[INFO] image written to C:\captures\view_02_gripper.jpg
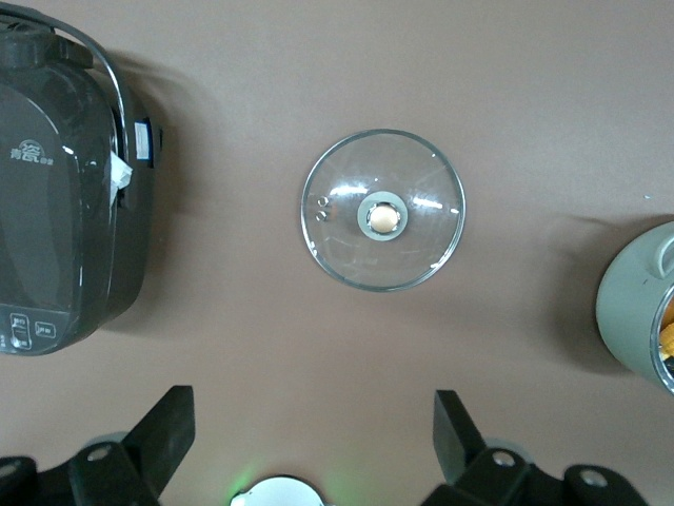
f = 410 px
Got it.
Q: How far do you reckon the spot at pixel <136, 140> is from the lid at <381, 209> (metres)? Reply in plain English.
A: The 3D distance between the spot at pixel <136, 140> and the lid at <381, 209> comes to 0.317 metres.
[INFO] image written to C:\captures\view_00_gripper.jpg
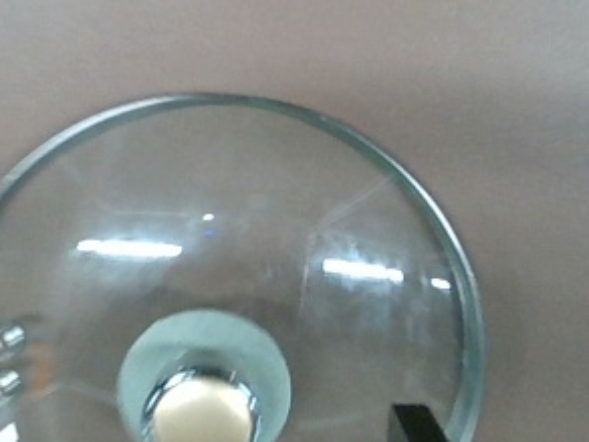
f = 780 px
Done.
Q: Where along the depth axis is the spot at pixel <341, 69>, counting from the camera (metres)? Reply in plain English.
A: Along the camera's viewing axis, the spot at pixel <341, 69> is 0.333 metres out.
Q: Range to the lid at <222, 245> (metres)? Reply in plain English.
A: Judging by eye, the lid at <222, 245> is 0.346 metres from the camera.
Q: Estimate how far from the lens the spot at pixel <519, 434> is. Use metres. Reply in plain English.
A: The spot at pixel <519, 434> sits 0.379 metres from the camera.
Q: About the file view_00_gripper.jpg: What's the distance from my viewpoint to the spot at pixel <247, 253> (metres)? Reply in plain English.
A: The spot at pixel <247, 253> appears at a camera distance of 0.348 metres.
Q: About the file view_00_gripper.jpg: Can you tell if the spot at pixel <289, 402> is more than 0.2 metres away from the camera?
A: Yes
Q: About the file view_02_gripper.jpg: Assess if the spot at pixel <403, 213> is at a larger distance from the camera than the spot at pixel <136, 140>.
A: Yes
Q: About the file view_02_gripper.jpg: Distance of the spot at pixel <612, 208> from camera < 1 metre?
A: Yes
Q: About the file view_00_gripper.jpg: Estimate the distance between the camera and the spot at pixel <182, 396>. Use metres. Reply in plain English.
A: Measured from the camera, the spot at pixel <182, 396> is 0.300 metres away.
